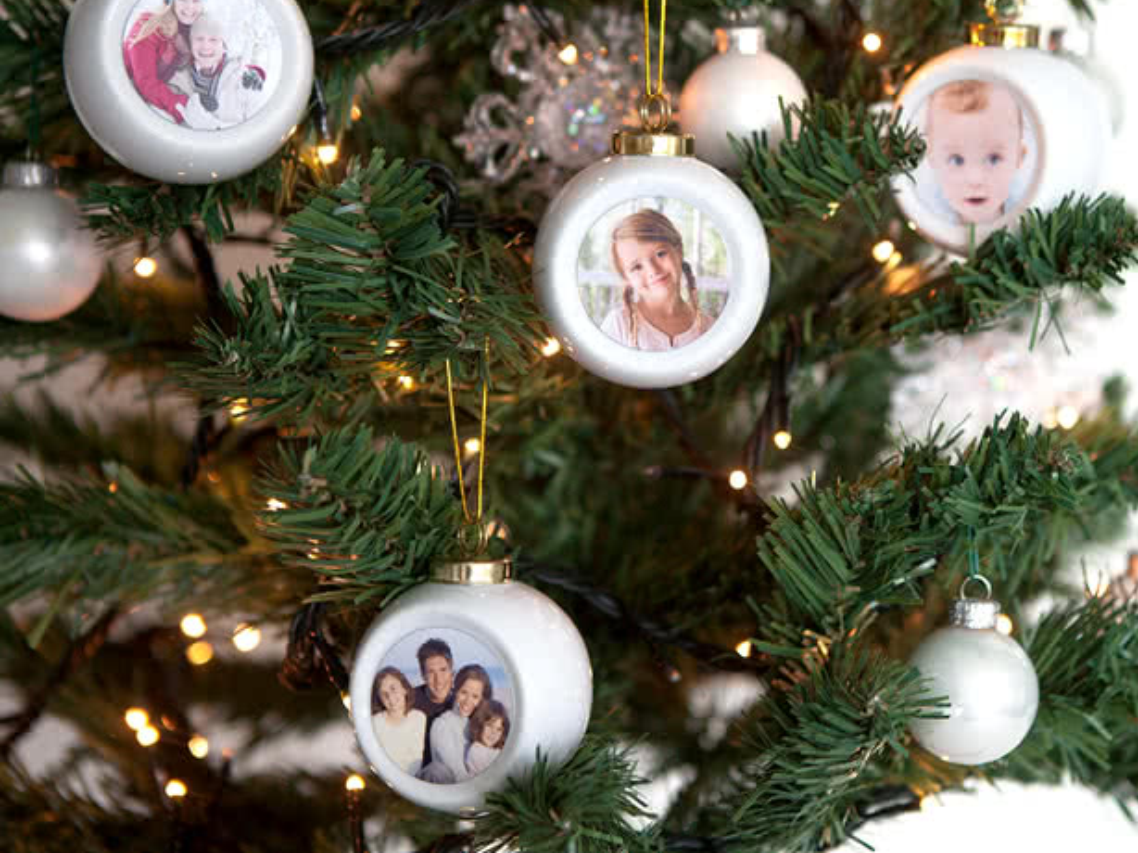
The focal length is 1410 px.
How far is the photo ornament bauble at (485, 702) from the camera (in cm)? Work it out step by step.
Edge pixels: (470, 561), (470, 812)
Real size ≈ 8.5 cm
Size in pixels = 812 - 561 = 251 px
Distance = focal length * real size / size in pixels = 1410 * 8.5 / 251 = 47.7 cm
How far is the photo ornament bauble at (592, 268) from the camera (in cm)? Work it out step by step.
Edge pixels: (533, 271), (771, 271)
Real size ≈ 7.9 cm
Size in pixels = 771 - 533 = 238 px
Distance = focal length * real size / size in pixels = 1410 * 7.9 / 238 = 46.8 cm
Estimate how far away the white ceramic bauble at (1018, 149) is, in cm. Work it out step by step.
Edge pixels: (897, 111), (1117, 111)
Real size ≈ 8.4 cm
Size in pixels = 1117 - 897 = 220 px
Distance = focal length * real size / size in pixels = 1410 * 8.4 / 220 = 53.8 cm
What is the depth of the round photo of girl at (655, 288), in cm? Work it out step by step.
Edge pixels: (654, 208), (654, 352)
Real size ≈ 4.8 cm
Size in pixels = 352 - 208 = 144 px
Distance = focal length * real size / size in pixels = 1410 * 4.8 / 144 = 47.0 cm
